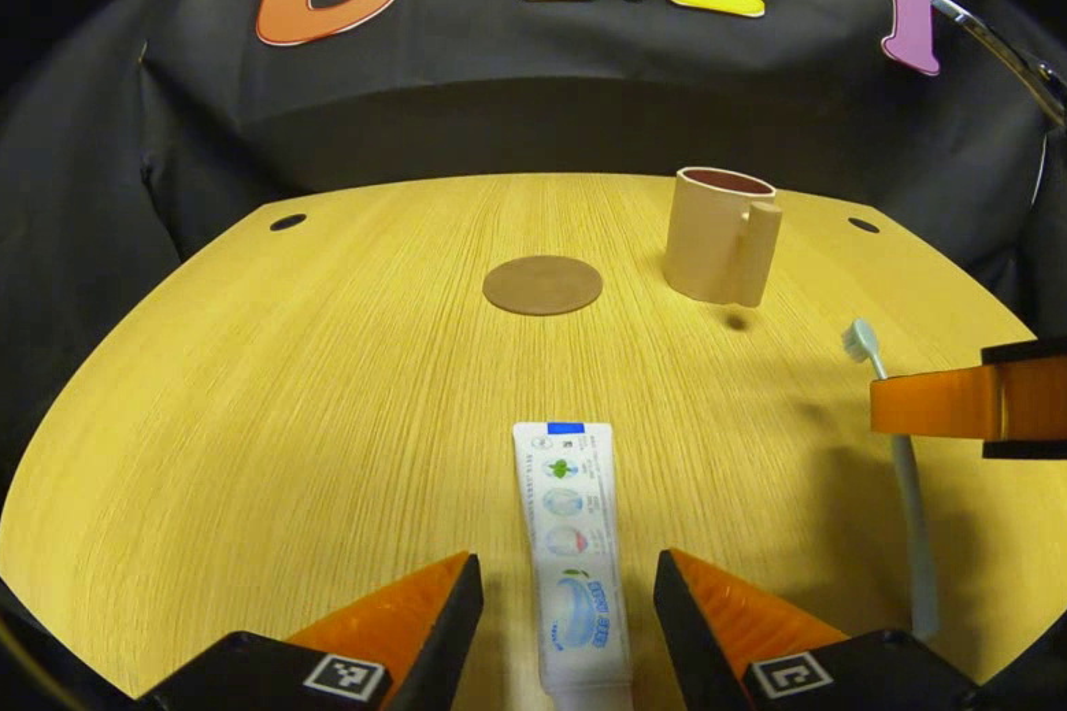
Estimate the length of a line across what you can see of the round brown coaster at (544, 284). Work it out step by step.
Actual size ≈ 8.8 cm
Edge pixels: (484, 285), (601, 285)
Apparent size = 601 − 484 = 117 px
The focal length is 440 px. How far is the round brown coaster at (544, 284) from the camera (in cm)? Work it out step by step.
Distance = focal length × actual size / apparent size = 440 × 8.8 / 117 = 33.1 cm
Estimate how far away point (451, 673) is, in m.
0.096
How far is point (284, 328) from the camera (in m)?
0.278
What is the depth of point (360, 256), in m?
0.361
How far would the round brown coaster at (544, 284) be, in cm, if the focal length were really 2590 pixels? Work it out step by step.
Distance = focal length × actual size / apparent size = 2590 × 8.8 / 117 = 194.8 cm
